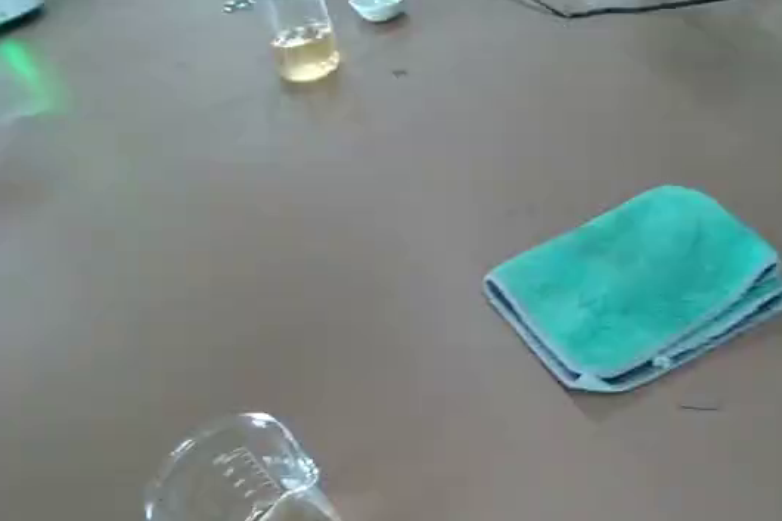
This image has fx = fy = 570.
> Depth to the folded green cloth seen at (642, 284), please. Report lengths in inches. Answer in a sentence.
From the viewpoint of this photo, the folded green cloth seen at (642, 284) is 13 inches away.
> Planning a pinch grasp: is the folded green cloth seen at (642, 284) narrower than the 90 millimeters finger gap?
Nope.
